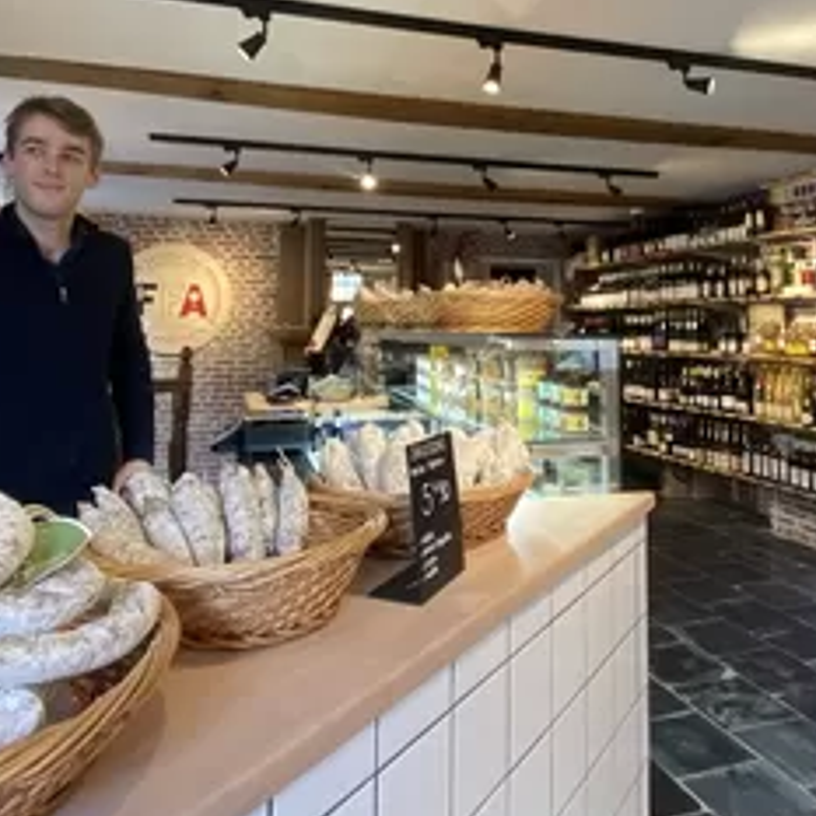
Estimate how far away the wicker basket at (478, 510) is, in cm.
138.6
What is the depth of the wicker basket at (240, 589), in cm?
92.0
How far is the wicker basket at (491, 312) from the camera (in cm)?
267.8
